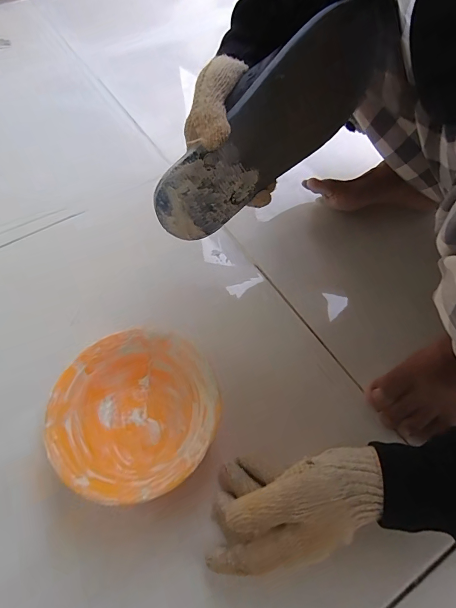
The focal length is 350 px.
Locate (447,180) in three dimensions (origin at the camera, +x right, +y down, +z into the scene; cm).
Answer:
(23.5, -13.5, 37.1)

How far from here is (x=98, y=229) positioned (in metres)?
0.59

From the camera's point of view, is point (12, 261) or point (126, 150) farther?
point (126, 150)

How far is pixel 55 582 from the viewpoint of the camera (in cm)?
39.7

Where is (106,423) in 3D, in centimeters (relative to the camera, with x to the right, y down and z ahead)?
(-13.7, 12.8, 39.8)

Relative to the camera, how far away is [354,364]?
2.160ft

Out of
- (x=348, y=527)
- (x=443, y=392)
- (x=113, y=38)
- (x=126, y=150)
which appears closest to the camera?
(x=348, y=527)

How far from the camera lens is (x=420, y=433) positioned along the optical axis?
1.278ft

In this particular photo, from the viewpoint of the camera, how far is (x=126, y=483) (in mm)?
329

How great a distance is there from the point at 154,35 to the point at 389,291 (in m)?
1.00

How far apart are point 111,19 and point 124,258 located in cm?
95.7

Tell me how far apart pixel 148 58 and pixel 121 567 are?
1.10m

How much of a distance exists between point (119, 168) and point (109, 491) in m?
0.56

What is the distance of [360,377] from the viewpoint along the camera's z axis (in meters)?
0.64

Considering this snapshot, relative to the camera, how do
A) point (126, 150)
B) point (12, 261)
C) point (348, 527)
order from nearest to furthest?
point (348, 527) < point (12, 261) < point (126, 150)

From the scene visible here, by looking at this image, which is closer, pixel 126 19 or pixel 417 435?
pixel 417 435

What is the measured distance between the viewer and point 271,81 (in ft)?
0.86

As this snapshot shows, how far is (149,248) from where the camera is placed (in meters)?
0.62

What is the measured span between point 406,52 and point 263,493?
17.42 inches

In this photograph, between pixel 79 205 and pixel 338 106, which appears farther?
pixel 79 205

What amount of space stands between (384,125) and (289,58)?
0.19 meters

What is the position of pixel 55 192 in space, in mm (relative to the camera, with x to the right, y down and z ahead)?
(-321, -208, 605)

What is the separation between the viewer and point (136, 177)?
0.65m
